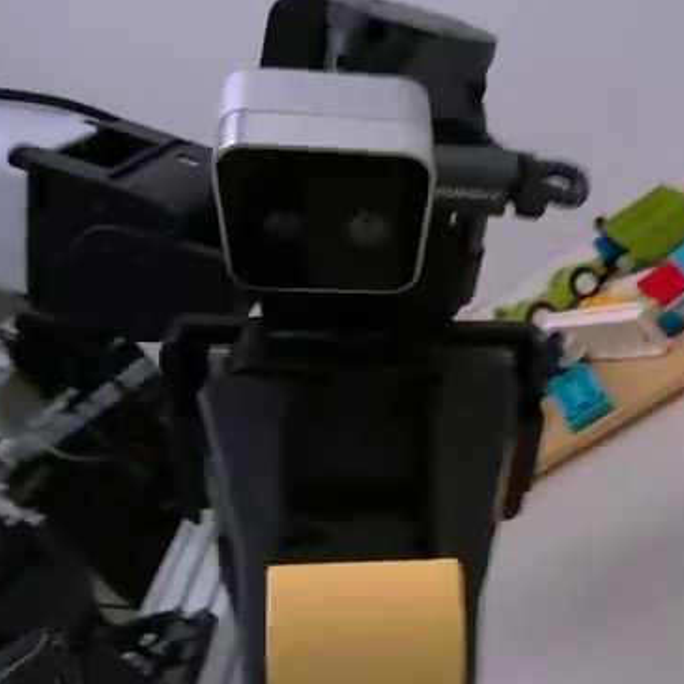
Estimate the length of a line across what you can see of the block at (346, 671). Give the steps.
Real size ≈ 3.2 cm
Opposite edges: (266, 675), (463, 666)
Size in pixels = sqrt((463 - 266)^2 + (675 - 666)^2) = 197 px
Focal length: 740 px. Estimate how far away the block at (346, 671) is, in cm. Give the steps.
Depth = focal length * real size / size in pixels = 740 * 3.2 / 197 = 12.0 cm
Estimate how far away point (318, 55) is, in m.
0.211
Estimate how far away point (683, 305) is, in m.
0.524
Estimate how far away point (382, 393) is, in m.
0.180
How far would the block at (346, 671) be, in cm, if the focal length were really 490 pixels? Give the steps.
Depth = focal length * real size / size in pixels = 490 * 3.2 / 197 = 8.0 cm
